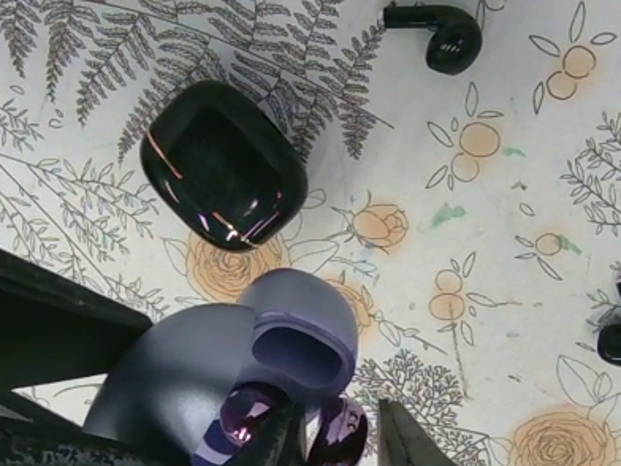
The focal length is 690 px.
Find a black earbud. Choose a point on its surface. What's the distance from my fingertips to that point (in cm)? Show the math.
Where the fingertips would meet: at (340, 414), depth ≈ 14.9 cm
Black earbud: at (457, 40), depth ≈ 19.8 cm
Forward = object depth - fingertip depth = 19.8 - 14.9 = 4.9 cm
Right of the fingertips ≈ 3.4 cm
Down from the fingertips ≈ -10.2 cm
Total distance = sqrt(forward^2 + right^2 + down^2) = sqrt(4.9^2 + 3.4^2 + (-10.2)^2) = 11.8 cm
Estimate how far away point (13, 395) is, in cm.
31.5
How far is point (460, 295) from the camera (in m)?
0.249
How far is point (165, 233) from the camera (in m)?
0.258
